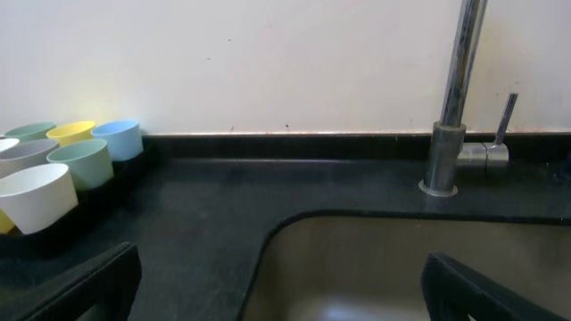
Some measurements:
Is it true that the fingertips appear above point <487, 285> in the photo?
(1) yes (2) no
1
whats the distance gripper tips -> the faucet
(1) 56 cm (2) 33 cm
2
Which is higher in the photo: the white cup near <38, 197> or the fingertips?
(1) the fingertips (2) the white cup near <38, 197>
2
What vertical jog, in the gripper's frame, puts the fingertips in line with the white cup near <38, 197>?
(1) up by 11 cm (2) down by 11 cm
2
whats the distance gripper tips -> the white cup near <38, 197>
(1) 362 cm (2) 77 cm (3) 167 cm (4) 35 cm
4
